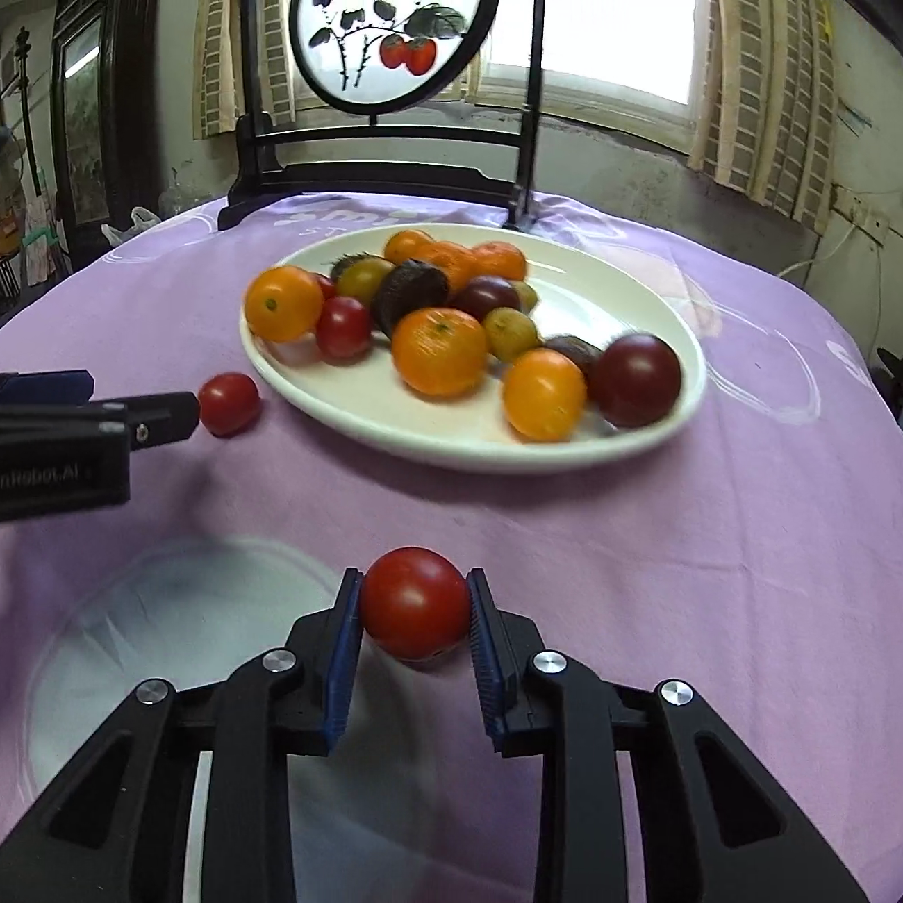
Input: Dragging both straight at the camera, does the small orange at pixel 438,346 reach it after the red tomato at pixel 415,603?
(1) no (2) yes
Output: 2
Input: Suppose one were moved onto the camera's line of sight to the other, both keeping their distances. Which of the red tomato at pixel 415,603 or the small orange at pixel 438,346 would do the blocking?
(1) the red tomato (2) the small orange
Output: 1
